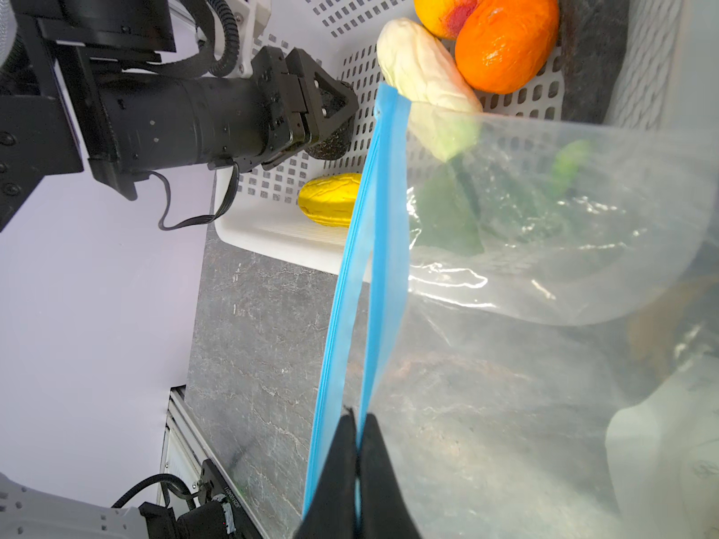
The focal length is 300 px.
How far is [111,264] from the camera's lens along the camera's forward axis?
0.555 meters

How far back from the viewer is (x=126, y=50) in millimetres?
158

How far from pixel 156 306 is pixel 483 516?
2.137ft

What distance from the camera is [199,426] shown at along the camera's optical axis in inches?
22.23

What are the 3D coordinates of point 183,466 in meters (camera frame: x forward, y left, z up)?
(0.597, 0.344, -0.358)

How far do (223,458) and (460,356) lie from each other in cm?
44.7

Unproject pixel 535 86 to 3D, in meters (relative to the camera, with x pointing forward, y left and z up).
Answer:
(0.203, -0.120, 0.116)

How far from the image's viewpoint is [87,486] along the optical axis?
0.617m

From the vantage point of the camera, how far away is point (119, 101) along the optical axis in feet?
0.543

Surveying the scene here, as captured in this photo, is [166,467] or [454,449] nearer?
[454,449]

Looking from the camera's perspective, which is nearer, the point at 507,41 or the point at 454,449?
the point at 507,41

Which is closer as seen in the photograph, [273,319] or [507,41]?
[507,41]

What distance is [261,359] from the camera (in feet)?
1.416

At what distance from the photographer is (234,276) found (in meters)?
0.506

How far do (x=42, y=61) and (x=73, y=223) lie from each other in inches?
19.59

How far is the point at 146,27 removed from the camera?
0.158 meters

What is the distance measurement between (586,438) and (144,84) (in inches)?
12.90
